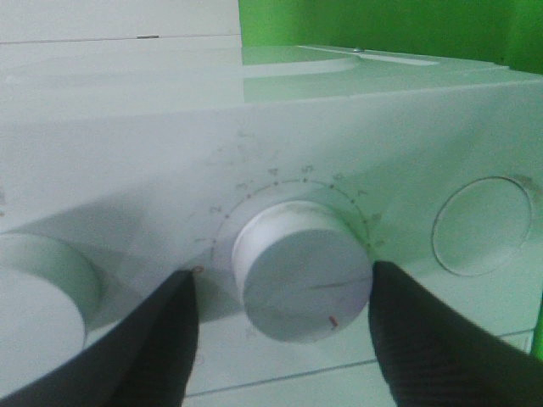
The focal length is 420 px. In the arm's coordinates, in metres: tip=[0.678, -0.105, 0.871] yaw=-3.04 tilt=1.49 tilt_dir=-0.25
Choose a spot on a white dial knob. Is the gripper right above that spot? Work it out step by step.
White dial knob: at (301, 271)
Going straight down, the gripper lands at: (273, 297)
Error right in the picture: about 0.011 m
Error up in the picture: about 0.010 m
Picture right, in the arm's axes = (cos(yaw), sin(yaw)) = (cos(-3.04), sin(-3.04)) = (-0.995, -0.101)
Picture up, in the arm's axes = (-sin(yaw), cos(yaw)) = (0.101, -0.995)
Move = error right * picture right + error up * picture up = 0.011 * (-0.995, -0.101) + 0.010 * (0.101, -0.995) = (-0.010, -0.011) m
New position = tip + move = (0.678, -0.105) + (-0.010, -0.011) = (0.668, -0.116) m
Length of the move = sqrt((-0.010)^2 + (-0.011)^2) = 0.015 m
Lined up (within 0.02 m)? 0.015 < 0.02, so yes
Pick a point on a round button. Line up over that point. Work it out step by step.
Round button: at (481, 224)
Going straight down, the gripper lands at: (273, 297)
Error right in the picture: about -0.005 m (measured parallel to the ground, though from here the point appears right of the landing spot)
Error up in the picture: about 0.021 m
Picture right, in the arm's axes = (cos(yaw), sin(yaw)) = (cos(-3.04), sin(-3.04)) = (-0.995, -0.101)
Picture up, in the arm's axes = (-sin(yaw), cos(yaw)) = (0.101, -0.995)
Move = error right * picture right + error up * picture up = -0.005 * (-0.995, -0.101) + 0.021 * (0.101, -0.995) = (0.007, -0.020) m
New position = tip + move = (0.678, -0.105) + (0.007, -0.020) = (0.685, -0.125) m
Length of the move = sqrt(0.007^2 + (-0.020)^2) = 0.021 m
Lined up before moving (within 0.02 m)? 0.021 >= 0.02, so no
